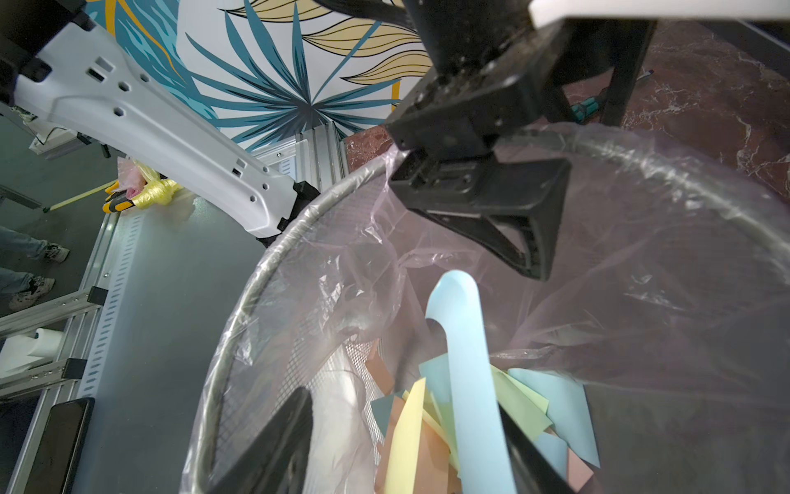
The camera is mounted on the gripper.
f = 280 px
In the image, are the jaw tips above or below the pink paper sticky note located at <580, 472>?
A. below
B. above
B

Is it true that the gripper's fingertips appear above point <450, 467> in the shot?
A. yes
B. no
A

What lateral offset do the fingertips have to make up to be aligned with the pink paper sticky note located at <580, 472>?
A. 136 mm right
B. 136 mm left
A

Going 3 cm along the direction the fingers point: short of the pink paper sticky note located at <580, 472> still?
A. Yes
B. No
A

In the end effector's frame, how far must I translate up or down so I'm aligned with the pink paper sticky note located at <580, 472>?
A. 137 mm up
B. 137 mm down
B

